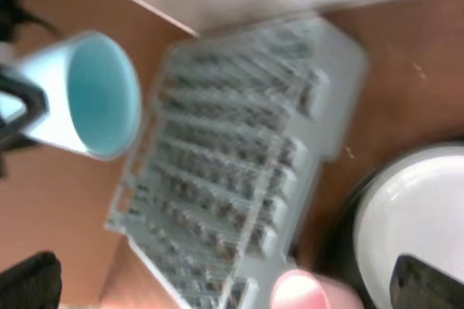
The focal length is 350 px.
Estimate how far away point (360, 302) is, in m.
0.39
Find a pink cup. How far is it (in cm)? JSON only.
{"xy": [316, 305], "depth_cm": 37.8}
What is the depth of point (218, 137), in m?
0.68
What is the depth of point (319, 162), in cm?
47.9
